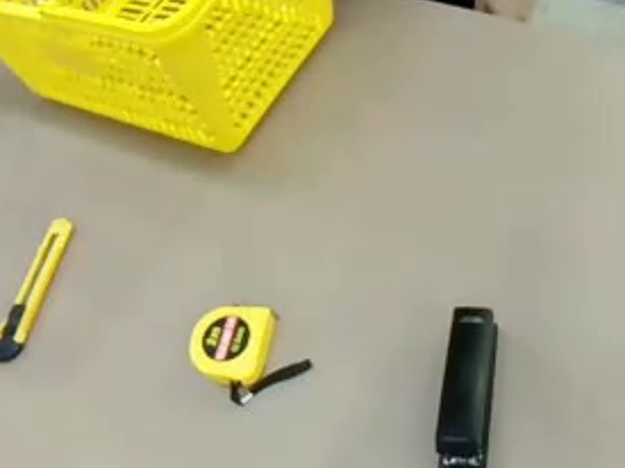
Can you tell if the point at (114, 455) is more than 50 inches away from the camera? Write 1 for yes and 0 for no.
0
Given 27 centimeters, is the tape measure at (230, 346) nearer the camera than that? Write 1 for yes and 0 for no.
0
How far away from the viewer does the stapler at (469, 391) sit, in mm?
524 millimeters
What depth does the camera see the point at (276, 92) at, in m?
0.759 meters
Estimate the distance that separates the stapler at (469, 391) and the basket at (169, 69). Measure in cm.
32.8 centimeters
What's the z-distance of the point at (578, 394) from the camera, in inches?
21.4 inches
